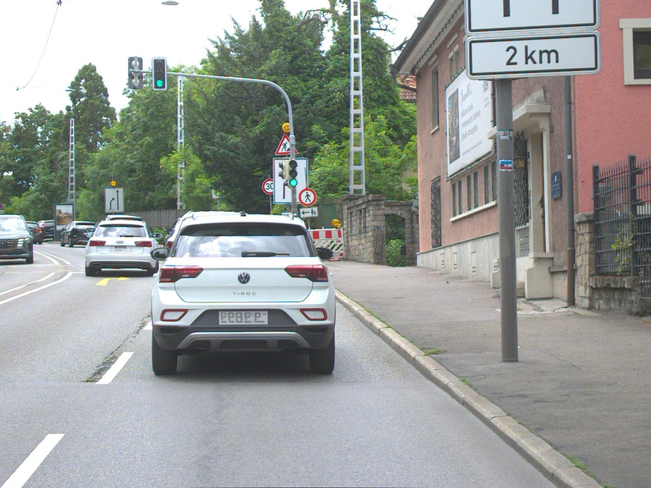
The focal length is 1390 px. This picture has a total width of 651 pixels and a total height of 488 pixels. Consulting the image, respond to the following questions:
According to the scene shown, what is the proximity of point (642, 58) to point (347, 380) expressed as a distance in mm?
9322

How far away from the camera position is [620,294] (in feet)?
61.5

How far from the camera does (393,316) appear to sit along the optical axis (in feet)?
65.6

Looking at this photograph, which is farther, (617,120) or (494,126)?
(494,126)

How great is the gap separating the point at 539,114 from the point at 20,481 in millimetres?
15377

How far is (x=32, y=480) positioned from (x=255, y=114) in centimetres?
4995

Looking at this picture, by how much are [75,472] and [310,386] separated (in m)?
4.59

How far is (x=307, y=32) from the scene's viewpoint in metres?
55.1

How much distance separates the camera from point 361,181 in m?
49.9

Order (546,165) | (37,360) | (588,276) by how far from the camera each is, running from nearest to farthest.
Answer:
(37,360) < (588,276) < (546,165)

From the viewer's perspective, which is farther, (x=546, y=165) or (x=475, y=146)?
(x=475, y=146)

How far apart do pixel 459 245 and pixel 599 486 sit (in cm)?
2524

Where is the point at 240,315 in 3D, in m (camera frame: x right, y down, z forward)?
(-0.76, 0.64, 12.41)

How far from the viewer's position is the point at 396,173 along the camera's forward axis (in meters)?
49.8

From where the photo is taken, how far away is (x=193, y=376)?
13.4m

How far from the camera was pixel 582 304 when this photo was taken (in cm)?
2024

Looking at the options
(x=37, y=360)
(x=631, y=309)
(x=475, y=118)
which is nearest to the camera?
(x=37, y=360)

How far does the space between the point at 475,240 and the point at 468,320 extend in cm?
1185

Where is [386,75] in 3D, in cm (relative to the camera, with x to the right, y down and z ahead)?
(243, -666, 5544)

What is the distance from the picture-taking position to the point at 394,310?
69.2 feet

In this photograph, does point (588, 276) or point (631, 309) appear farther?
point (588, 276)

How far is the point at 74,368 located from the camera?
14.0m

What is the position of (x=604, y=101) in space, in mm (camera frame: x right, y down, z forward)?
(4036, -2045, 20285)
